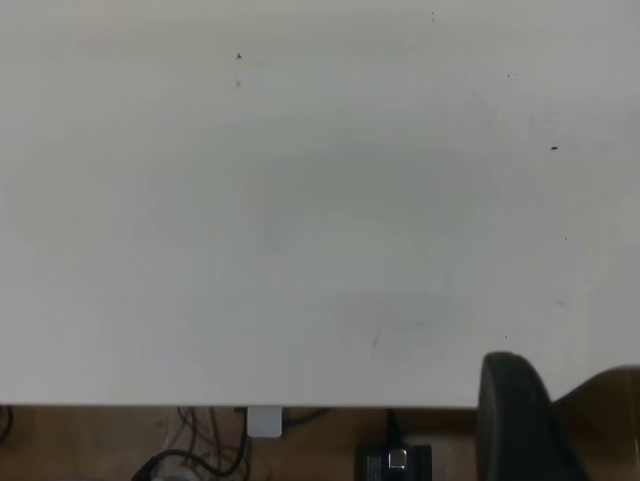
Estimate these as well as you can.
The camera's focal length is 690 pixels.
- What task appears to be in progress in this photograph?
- No clear task is visible.
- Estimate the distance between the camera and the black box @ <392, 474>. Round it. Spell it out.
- One hundred twenty-eight centimetres.
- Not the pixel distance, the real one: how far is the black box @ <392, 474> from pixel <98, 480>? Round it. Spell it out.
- Fifty-seven centimetres.
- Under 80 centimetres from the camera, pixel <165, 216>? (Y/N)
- Y.
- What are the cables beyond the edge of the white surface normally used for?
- They are normally used to carry electrical power or data.
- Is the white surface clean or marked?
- The white surface is marked with small dark specks and faint smudges.
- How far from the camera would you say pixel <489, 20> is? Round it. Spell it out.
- Forty-six centimetres.
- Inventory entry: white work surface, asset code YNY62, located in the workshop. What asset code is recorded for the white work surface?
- The recorded asset code is YNY62.
